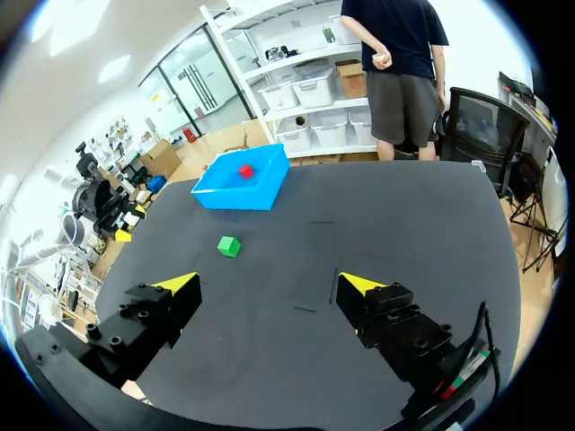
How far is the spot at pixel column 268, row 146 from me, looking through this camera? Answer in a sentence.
I'd say 0.47 m.
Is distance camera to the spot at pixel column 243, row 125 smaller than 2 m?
no
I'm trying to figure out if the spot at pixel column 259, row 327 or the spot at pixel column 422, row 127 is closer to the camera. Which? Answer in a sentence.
That's the spot at pixel column 259, row 327.
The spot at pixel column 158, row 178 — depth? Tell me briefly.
Approximately 2.79 m.
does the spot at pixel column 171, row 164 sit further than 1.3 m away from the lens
yes
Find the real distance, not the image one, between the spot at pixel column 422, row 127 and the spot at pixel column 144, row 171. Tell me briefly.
Best guess: 4.24 m.
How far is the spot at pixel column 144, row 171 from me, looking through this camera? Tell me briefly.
Approximately 3.14 m.
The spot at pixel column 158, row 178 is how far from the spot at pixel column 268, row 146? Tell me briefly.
Around 3.09 m, point to point.
